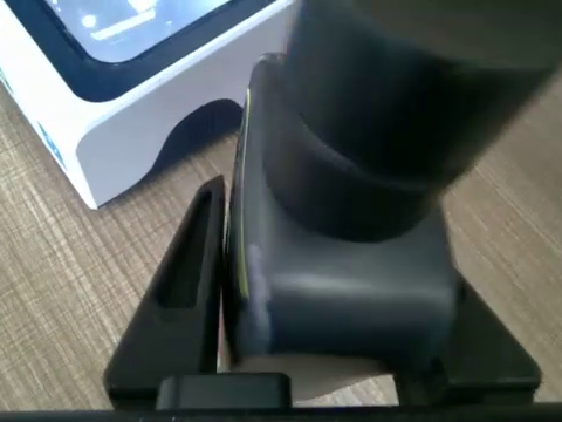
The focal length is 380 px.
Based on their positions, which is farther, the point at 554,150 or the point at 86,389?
the point at 554,150

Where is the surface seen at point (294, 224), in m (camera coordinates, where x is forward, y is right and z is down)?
(0.064, 0.002, 0.002)

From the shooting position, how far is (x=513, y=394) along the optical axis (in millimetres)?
73

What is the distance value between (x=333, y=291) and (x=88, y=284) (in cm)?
12.6

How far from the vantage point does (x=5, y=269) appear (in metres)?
0.146

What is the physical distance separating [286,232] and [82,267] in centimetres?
12.3

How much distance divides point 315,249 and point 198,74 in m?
0.100

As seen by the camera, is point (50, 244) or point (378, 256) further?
point (50, 244)

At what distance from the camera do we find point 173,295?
81 millimetres

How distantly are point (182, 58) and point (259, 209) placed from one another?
0.088 m

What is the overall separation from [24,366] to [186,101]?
11.6cm

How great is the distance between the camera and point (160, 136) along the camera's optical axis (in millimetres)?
151

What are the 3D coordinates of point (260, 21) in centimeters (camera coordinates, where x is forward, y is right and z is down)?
(13.8, -0.8, -6.8)

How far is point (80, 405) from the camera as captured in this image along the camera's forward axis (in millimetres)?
136

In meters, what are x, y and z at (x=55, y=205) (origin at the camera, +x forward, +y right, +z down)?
(0.159, -0.097, -0.002)

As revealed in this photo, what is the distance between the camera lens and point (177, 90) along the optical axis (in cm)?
13.6

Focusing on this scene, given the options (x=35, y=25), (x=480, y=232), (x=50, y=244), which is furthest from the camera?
(x=480, y=232)

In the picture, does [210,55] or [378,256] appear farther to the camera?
[210,55]

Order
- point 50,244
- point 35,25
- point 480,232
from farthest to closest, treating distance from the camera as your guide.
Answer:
point 480,232 > point 50,244 > point 35,25

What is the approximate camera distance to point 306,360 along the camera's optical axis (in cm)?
7.0

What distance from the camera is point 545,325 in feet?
0.644

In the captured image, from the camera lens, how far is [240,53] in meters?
0.144
